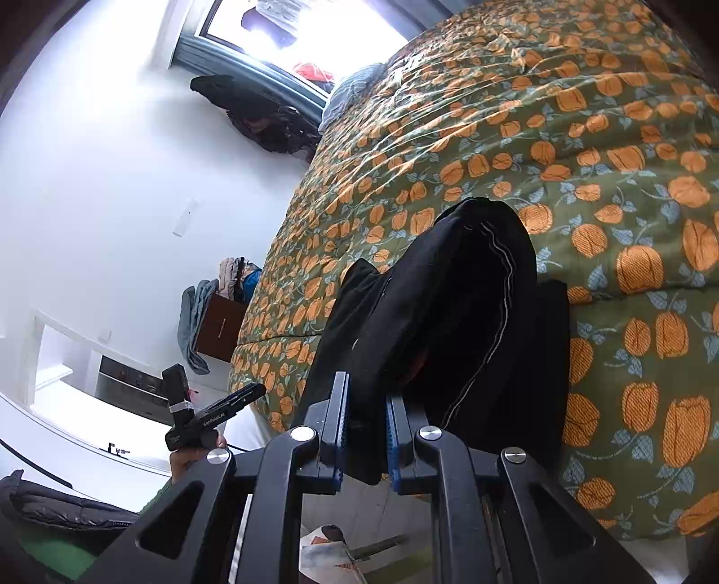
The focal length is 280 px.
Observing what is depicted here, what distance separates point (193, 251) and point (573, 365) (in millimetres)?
2410

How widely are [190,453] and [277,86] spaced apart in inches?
117.09

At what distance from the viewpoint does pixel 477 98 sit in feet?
1.30

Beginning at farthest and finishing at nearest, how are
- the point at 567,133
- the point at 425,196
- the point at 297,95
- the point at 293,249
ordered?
the point at 297,95 → the point at 293,249 → the point at 425,196 → the point at 567,133

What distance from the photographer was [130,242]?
61.61 inches

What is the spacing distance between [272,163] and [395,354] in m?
2.91

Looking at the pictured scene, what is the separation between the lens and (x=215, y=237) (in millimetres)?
2051

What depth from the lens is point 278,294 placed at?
730mm

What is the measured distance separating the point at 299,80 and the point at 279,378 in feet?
10.10

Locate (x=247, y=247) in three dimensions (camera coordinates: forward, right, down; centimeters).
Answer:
(224.6, -102.5, -54.8)

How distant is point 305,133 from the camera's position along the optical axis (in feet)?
7.24

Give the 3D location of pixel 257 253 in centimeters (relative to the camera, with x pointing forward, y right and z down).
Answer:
(231.3, -95.1, -49.9)

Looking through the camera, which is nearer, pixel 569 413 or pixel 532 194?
pixel 569 413

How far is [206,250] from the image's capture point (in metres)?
2.00

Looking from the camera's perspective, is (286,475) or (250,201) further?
(250,201)

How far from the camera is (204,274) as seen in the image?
1.98m

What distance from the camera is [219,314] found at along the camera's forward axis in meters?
1.62
